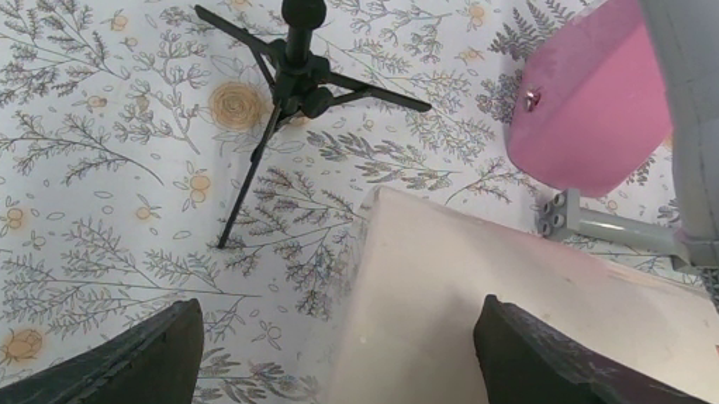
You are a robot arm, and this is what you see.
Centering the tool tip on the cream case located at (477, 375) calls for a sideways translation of 0.035 m right.
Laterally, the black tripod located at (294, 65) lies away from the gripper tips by 0.029 m left.
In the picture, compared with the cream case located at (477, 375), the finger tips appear higher.
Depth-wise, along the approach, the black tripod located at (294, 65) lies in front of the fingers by 0.235 m.
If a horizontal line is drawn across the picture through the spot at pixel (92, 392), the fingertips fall above it.
